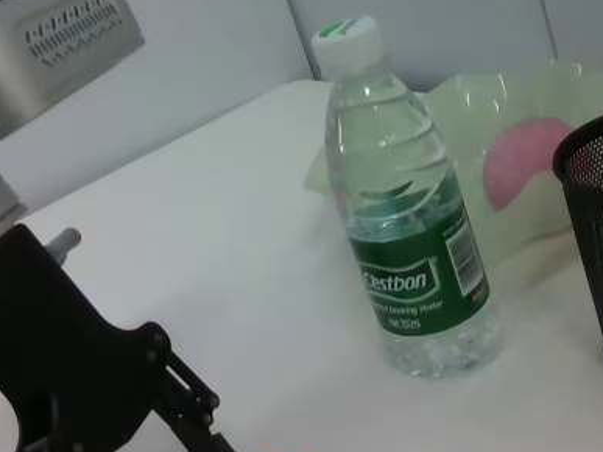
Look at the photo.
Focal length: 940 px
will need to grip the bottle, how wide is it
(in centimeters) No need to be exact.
6 centimeters
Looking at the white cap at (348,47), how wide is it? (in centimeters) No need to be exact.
3 centimeters
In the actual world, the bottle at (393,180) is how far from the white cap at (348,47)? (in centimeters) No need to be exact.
7 centimeters
